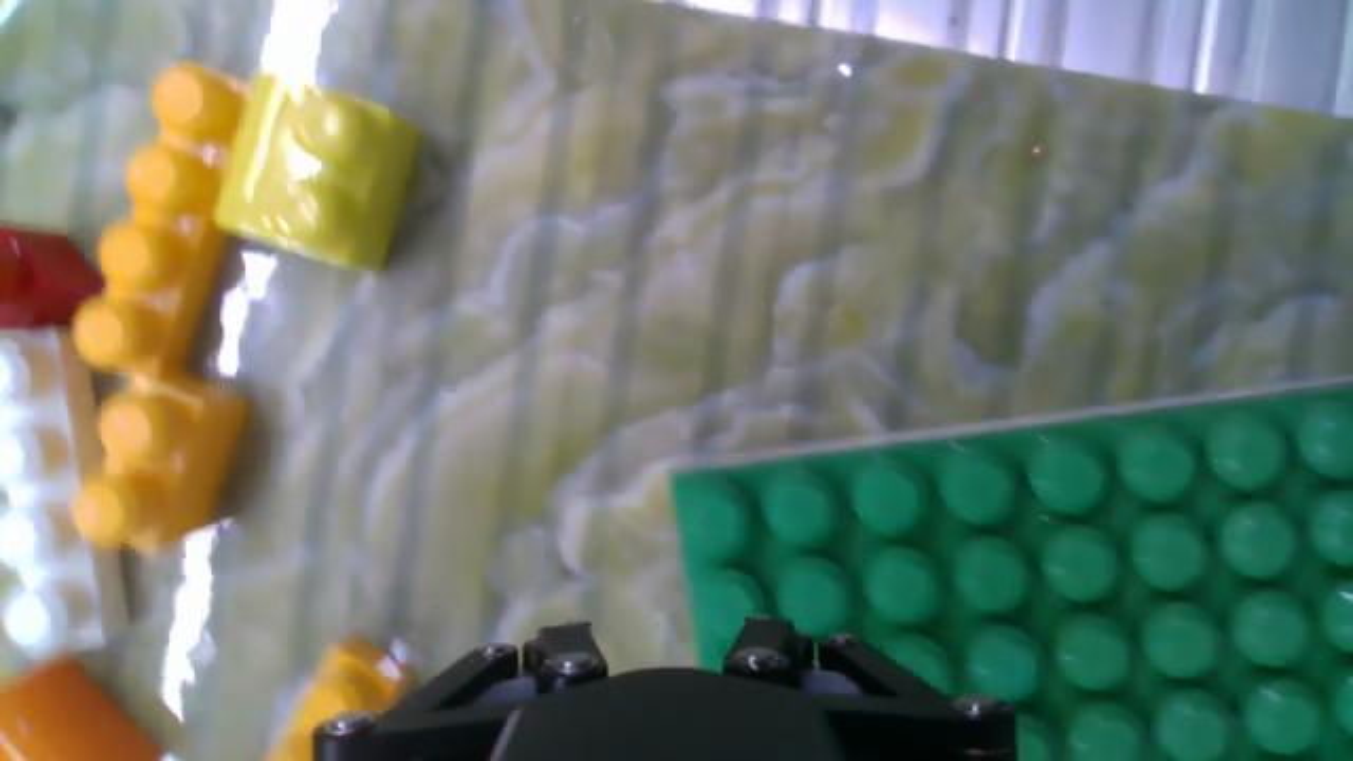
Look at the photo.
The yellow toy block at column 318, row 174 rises 5.7 centimeters from the tabletop.
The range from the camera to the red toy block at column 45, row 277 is 37.6 centimeters.
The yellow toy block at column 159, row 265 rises 4.0 centimeters from the tabletop.
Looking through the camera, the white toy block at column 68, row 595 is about 38.5 centimeters away.
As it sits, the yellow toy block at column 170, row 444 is 6.0 centimeters tall.
